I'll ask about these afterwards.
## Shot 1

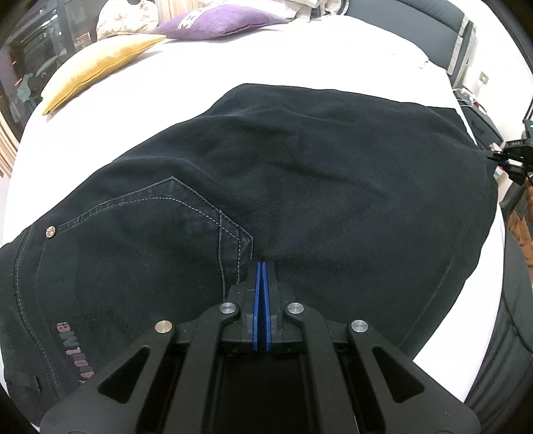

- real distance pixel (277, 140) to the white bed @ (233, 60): 35.2 centimeters
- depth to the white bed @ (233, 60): 36.8 centimeters
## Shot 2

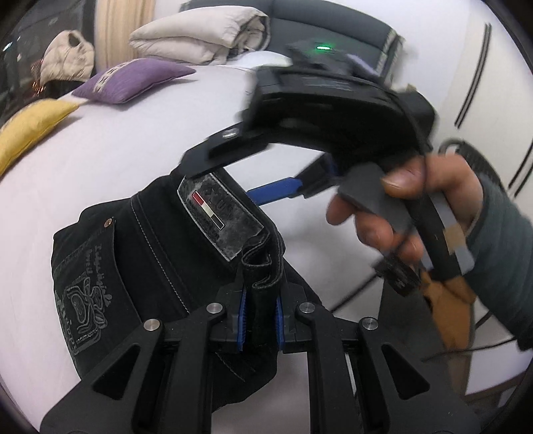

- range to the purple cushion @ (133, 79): 58.1 centimeters
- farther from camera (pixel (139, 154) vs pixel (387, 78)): pixel (387, 78)
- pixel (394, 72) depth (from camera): 132.8 centimeters
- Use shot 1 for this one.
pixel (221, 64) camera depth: 34.9 centimeters
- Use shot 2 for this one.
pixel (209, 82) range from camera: 89.8 centimeters
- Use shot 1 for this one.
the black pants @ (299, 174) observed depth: 17.4 centimeters
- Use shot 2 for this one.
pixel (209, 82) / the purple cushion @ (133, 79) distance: 43.2 centimeters
